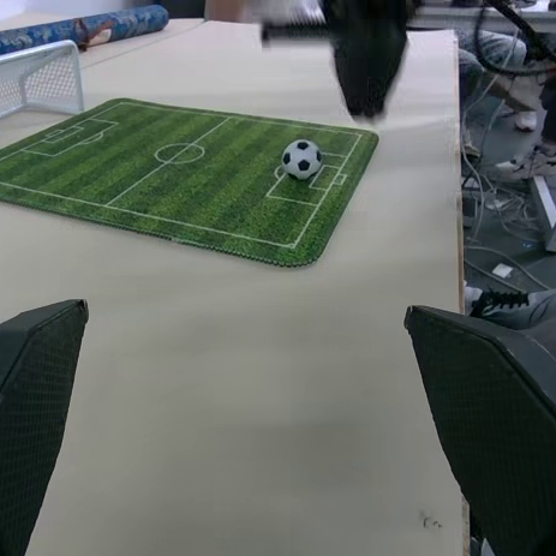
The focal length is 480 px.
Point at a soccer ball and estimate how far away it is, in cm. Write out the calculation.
Location: (302, 157)
Opposite edges: (302, 139), (302, 179)
Apparent span = 179 - 139 = 40 px
Actual span: about 2.4 cm
Distance = focal length * actual span / apparent span = 480 * 2.4 / 40 = 28.8 cm
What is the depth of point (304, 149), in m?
0.28
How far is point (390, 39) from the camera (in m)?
0.22
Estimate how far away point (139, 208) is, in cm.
25.5
